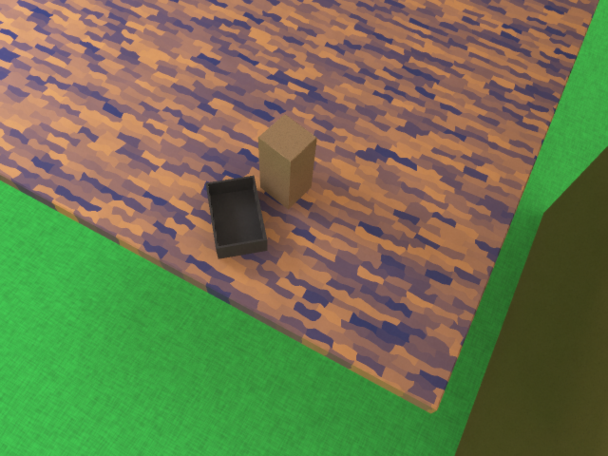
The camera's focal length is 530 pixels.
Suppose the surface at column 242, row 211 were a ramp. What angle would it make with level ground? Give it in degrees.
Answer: approximately 0°
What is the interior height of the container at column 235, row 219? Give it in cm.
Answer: approximately 2.9 centimeters
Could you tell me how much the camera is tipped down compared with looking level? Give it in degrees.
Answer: approximately 63°
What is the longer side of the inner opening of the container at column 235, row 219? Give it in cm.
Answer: approximately 8.8 centimeters
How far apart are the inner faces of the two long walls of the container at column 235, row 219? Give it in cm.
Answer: approximately 5.7 centimeters
